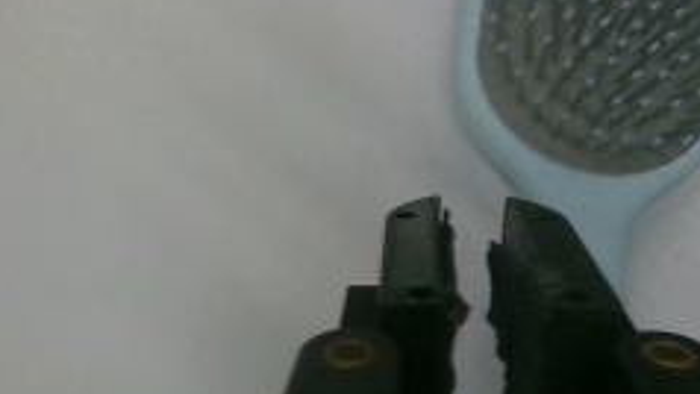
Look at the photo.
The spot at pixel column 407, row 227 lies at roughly 10.8cm from the camera.
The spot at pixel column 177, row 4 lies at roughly 18.9cm from the camera.
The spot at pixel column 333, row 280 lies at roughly 16.0cm from the camera.
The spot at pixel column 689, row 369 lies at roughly 6.7cm from the camera.
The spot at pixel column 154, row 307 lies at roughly 15.8cm from the camera.
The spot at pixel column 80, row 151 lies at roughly 17.3cm from the camera.
